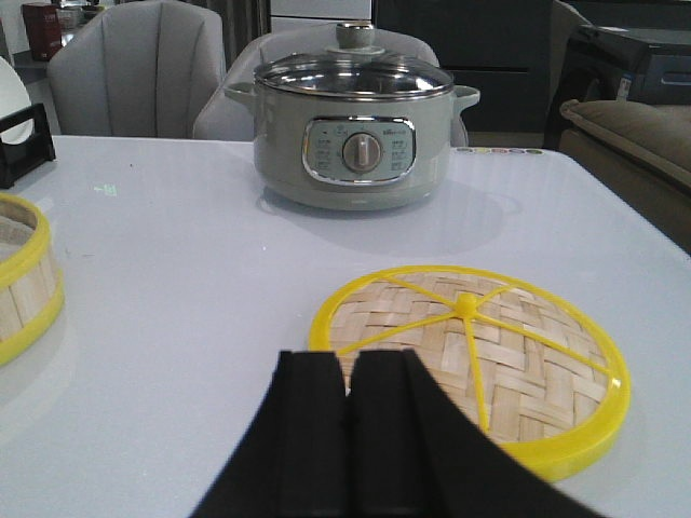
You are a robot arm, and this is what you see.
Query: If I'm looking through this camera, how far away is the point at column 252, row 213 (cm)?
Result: 62.0
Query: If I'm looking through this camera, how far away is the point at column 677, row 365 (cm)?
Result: 40.2
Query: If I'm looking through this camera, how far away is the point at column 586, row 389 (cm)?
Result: 33.8
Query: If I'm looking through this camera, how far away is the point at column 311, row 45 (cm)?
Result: 100.1
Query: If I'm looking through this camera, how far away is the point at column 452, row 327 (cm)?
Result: 36.6
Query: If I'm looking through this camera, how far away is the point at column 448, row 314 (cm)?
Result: 37.6
